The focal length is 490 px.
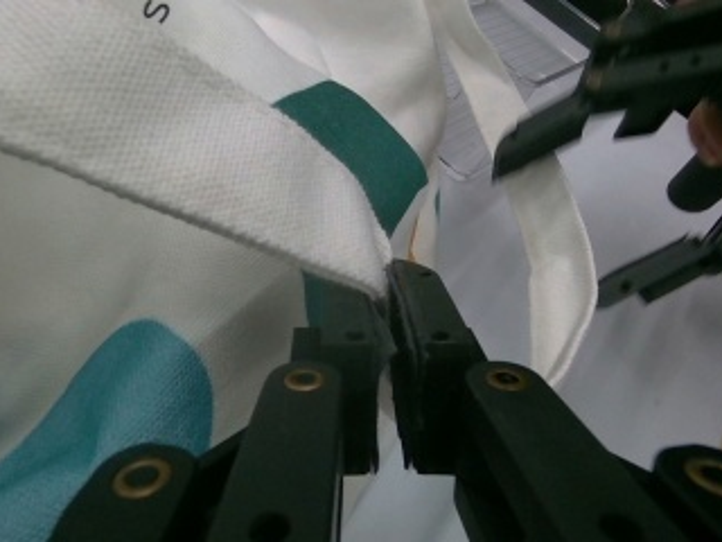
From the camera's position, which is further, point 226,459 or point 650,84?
point 650,84

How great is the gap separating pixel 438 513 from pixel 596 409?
10.9 centimetres

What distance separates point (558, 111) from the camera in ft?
0.610

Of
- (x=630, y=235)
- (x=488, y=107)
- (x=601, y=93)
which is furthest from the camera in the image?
(x=630, y=235)

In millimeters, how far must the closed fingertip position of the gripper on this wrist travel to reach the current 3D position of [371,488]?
113

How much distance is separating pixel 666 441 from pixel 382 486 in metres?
0.162

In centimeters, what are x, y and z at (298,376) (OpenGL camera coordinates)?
(-0.9, -1.6, -7.2)

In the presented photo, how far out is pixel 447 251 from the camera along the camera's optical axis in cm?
28.2

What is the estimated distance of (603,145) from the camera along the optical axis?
16.02 inches

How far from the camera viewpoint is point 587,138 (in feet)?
1.326

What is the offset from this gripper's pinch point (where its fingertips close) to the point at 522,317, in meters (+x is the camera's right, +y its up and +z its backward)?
(0.085, -0.019, -0.161)

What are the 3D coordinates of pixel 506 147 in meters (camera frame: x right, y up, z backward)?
(0.054, 0.046, -0.188)

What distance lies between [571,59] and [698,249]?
14.13 inches

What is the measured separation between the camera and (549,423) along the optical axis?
0.062 m

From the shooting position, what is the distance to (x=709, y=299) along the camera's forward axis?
341mm

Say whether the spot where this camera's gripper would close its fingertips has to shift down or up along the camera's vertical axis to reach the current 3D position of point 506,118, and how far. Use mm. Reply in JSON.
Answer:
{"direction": "up", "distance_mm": 80}

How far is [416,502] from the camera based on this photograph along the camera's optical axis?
19.7 cm

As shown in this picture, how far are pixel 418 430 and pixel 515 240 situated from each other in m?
0.249

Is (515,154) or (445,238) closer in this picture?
(515,154)

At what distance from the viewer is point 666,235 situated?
36.5cm

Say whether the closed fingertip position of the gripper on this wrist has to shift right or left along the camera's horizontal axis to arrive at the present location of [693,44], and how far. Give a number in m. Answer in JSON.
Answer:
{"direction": "right", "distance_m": 0.117}

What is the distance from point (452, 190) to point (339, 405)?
0.264m

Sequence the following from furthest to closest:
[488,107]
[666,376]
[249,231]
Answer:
[666,376], [488,107], [249,231]

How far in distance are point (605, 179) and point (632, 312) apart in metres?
0.120

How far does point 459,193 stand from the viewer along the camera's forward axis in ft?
1.032

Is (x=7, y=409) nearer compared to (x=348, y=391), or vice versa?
(x=348, y=391)

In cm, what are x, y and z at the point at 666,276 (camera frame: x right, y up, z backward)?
(10.7, -0.2, -17.8)
